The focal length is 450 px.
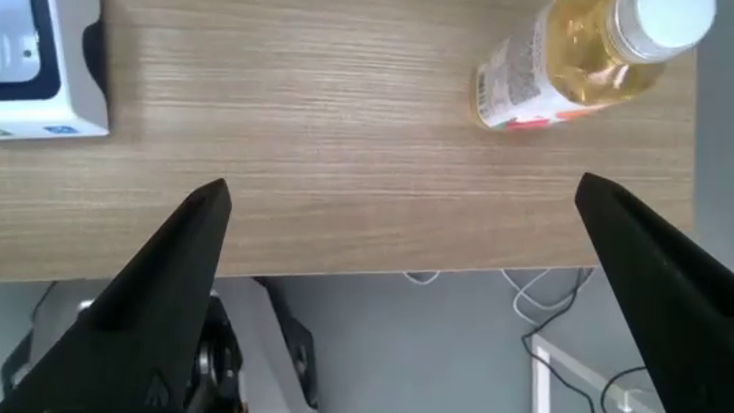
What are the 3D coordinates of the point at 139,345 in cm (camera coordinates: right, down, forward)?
(-3.7, 2.3, 7.2)

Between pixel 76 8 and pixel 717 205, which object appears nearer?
pixel 76 8

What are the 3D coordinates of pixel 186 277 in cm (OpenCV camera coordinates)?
(-3.8, 1.5, 9.3)

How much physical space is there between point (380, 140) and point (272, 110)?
8.8cm

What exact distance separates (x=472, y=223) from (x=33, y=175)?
1.109 feet

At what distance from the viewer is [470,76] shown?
1.192 ft

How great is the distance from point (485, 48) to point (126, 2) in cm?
28.0

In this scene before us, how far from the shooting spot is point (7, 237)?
32.3cm

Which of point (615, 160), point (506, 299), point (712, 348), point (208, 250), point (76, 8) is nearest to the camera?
point (712, 348)

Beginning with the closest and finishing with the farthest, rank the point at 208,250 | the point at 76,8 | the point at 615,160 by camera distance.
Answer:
the point at 208,250
the point at 76,8
the point at 615,160

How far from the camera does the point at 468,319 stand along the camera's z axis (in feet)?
3.638

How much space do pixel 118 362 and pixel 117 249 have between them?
0.303 metres

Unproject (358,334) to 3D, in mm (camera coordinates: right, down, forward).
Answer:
(-20, 312, 1075)

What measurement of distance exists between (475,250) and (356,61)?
18.0cm

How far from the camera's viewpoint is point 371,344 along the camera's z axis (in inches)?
42.42

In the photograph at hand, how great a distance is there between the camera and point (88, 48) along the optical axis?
1.016ft

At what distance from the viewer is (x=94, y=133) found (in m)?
0.325

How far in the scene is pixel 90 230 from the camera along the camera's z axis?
1.082ft

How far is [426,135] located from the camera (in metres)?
0.359

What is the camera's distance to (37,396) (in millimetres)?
63

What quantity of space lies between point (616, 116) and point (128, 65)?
39.7 cm

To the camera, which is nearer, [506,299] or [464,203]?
[464,203]

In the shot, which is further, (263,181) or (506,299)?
(506,299)
